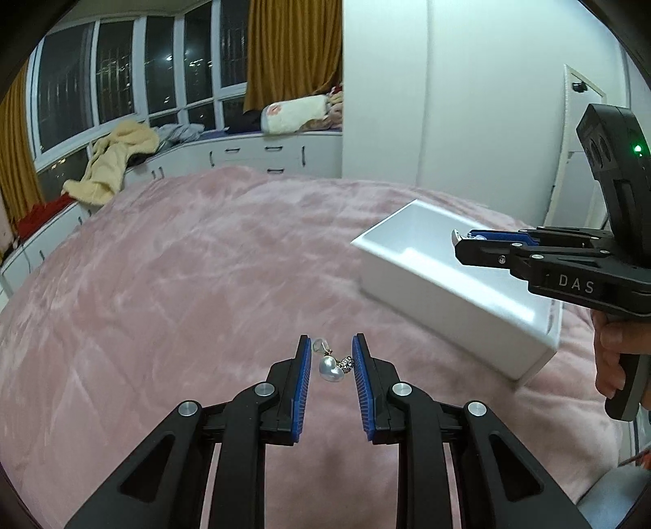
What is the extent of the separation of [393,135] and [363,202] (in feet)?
2.204

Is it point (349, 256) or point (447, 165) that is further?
point (447, 165)

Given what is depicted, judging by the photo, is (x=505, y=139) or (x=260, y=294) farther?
(x=505, y=139)

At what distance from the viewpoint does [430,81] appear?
0.842 m

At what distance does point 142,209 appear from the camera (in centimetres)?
63.9

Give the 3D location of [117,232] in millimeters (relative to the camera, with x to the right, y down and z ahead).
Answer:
(-638, -143, 548)

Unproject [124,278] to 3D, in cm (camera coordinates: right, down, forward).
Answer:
(-38.4, -0.3, 35.5)

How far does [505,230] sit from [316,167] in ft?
4.301

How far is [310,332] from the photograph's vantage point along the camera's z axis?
32.3 cm

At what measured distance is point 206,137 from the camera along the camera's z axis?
1679 millimetres

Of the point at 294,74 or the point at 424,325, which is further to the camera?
the point at 294,74

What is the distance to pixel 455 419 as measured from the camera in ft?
0.209

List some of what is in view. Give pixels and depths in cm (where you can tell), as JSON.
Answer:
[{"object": "pink bedspread", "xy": [183, 277], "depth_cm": 38.2}, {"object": "white wardrobe", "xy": [468, 102], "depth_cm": 85.0}, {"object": "white box", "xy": [427, 285], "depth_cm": 27.5}, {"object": "pearl heart earring", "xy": [330, 365]}]

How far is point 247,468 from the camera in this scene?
1.70 inches

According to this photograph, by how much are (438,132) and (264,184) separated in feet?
3.051

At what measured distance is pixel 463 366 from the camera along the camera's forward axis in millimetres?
267

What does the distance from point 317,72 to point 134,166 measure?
61.03 inches

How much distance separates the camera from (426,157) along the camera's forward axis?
1.116 meters
